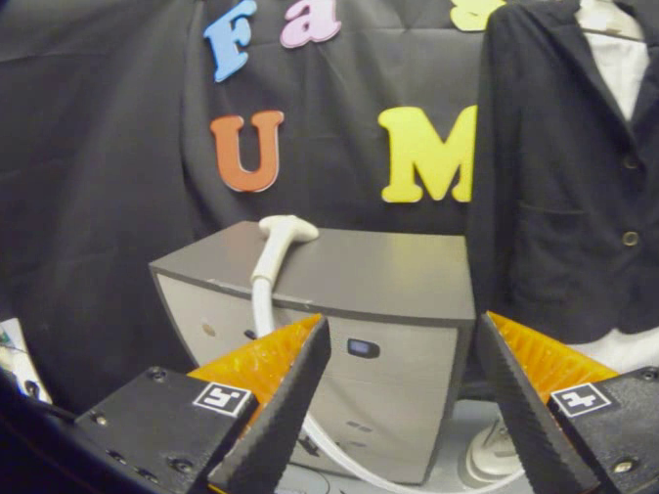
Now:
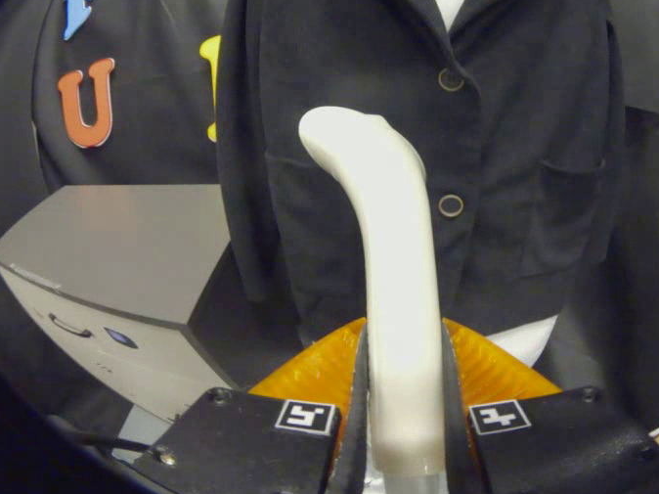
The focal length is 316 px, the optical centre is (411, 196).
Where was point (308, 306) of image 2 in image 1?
[532, 308]
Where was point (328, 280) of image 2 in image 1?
[553, 288]
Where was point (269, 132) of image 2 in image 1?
[534, 191]
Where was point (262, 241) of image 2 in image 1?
[504, 268]
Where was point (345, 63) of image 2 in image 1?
[580, 150]
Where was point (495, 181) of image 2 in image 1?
[652, 222]
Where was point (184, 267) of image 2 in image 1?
[444, 285]
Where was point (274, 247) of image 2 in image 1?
[509, 273]
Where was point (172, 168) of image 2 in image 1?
[344, 218]
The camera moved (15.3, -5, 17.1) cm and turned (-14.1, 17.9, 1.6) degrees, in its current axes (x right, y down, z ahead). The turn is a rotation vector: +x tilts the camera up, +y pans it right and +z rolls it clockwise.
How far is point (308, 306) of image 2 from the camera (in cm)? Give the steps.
Same point in image 1: (532, 308)
Lens distortion: too large to triangulate
Depth by eye ~ 30.3 cm
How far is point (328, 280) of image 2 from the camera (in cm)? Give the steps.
Same point in image 1: (553, 288)
Lens distortion: too large to triangulate
Depth by eye ~ 29.2 cm
